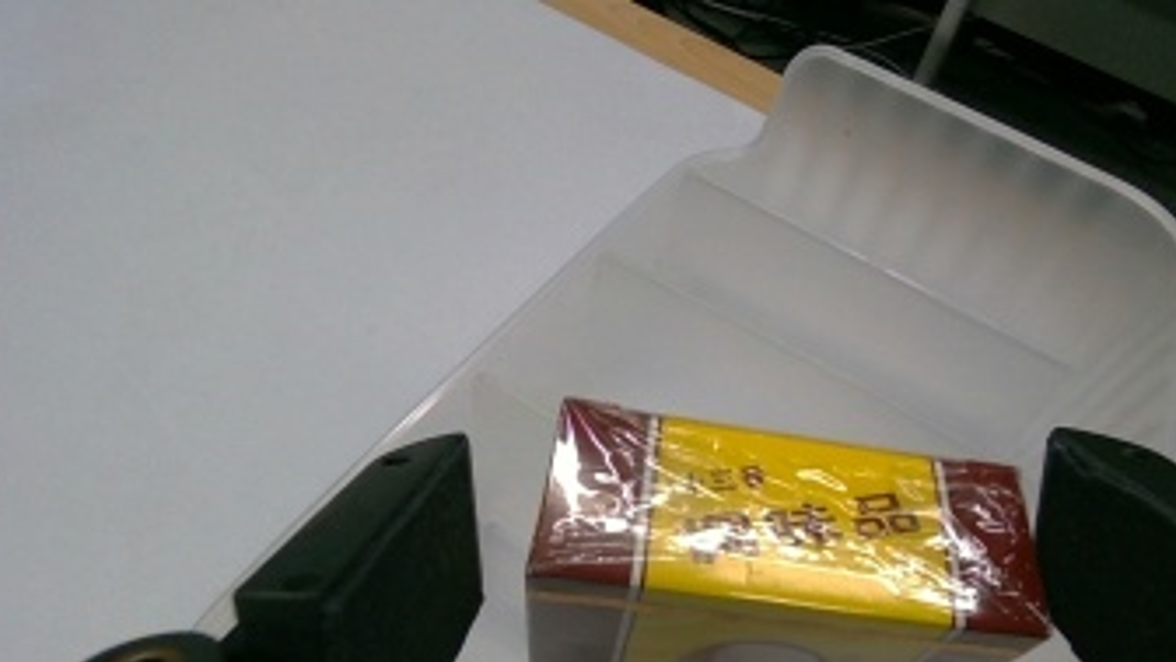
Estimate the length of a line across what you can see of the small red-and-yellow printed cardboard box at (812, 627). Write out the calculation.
Real size: about 5.8 cm
Endpoints: (529, 584), (1007, 658)
Size in the image = sqrt((1007 - 529)^2 + (658 - 584)^2) = 484 px
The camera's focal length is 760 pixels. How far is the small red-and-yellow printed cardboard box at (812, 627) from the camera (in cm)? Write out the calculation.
Depth = focal length * real size / size in the image = 760 * 5.8 / 484 = 9.1 cm
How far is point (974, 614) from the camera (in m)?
0.086
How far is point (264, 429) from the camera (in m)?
0.222
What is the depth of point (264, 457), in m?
0.217
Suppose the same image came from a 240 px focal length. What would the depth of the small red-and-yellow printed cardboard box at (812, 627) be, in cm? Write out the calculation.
Depth = focal length * real size / size in the image = 240 * 5.8 / 484 = 2.9 cm
